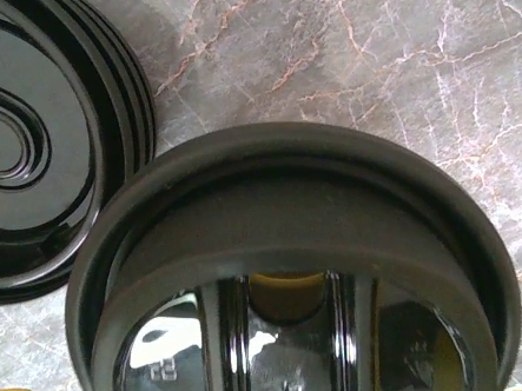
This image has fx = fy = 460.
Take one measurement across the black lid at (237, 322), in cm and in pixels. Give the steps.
Actual size ≈ 8.8 cm
Edges: (67, 322), (519, 322)
Apparent size = 519 − 67 = 452 px
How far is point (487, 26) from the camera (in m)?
0.149
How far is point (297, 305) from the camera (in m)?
0.081
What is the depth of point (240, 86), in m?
0.159
